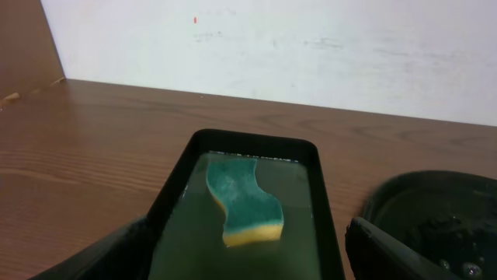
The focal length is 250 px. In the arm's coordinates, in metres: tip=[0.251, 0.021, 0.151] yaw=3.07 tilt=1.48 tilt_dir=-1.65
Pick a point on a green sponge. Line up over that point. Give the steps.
Green sponge: at (251, 207)
Where the gripper would land: below the picture
Gap right in the picture ~ 0.012 m
Gap up in the picture ~ 0.135 m
Picture right, in the arm's axes = (cos(yaw), sin(yaw)) = (cos(3.07), sin(3.07)) = (-0.997, 0.072)
Picture up, in the arm's axes = (-sin(yaw), cos(yaw)) = (-0.072, -0.997)
Move = gap right * picture right + gap up * picture up = 0.012 * (-0.997, 0.072) + 0.135 * (-0.072, -0.997) = (-0.022, -0.134) m
Target = tip + move = (0.251, 0.021) + (-0.022, -0.134) = (0.229, -0.113) m
Length of the move = sqrt((-0.022)**2 + (-0.134)**2) = 0.136 m
Already lined up (within 0.02 m)? 0.136 >= 0.02, so no
